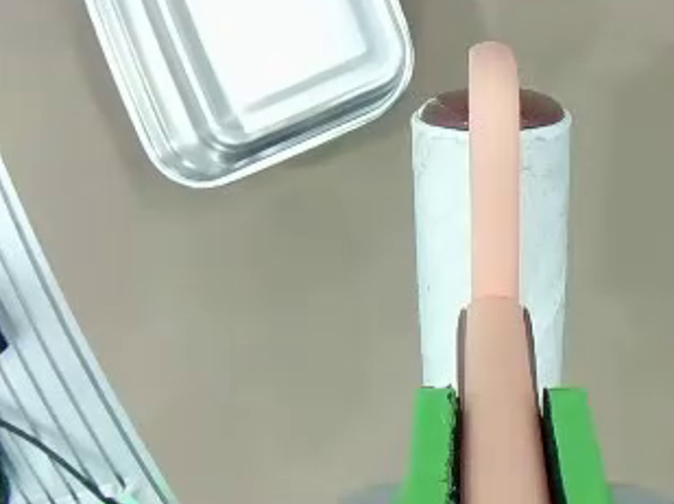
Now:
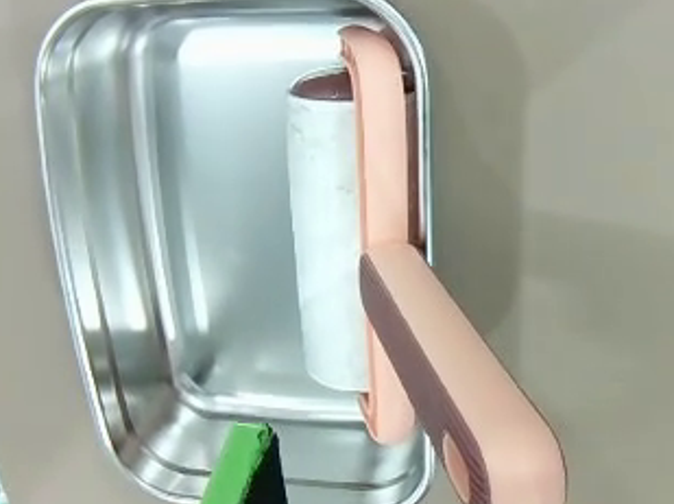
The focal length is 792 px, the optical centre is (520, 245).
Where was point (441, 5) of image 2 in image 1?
out of view
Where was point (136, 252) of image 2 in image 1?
[152, 24]
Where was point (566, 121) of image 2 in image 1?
out of view
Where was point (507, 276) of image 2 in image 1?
out of view
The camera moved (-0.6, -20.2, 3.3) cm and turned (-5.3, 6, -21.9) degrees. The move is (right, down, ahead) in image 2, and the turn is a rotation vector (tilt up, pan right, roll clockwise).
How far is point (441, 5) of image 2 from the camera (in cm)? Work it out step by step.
Same point in image 1: out of view, so can't triangulate
Estimated depth ~ 26.1 cm
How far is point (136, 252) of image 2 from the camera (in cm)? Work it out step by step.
Same point in image 1: (152, 24)
Lens distortion: too large to triangulate
Estimated depth ~ 27.7 cm
